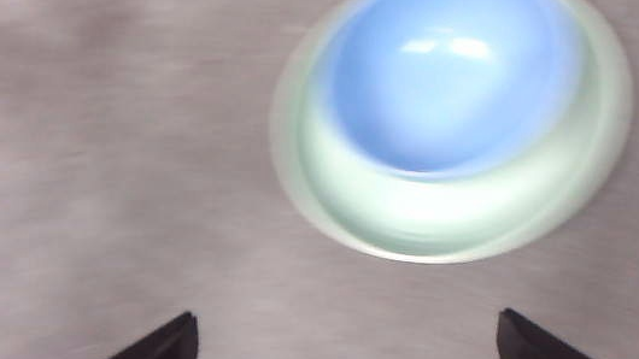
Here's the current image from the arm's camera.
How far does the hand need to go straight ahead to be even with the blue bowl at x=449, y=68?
263 millimetres.
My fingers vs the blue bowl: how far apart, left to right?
Right: 67 millimetres.
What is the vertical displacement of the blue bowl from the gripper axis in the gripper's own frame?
Up: 22 millimetres.
